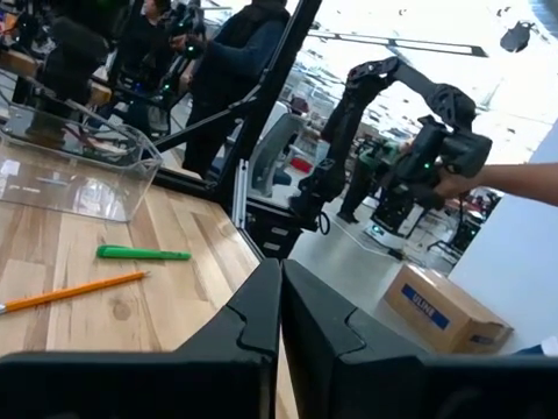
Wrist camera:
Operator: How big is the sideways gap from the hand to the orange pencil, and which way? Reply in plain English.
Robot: Roughly 0.211 metres to the left.
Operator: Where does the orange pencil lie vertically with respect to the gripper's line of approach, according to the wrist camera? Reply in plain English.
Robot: Looks like 0.131 metres down.
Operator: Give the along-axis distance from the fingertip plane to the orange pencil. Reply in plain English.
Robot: Approximately 0.183 metres.
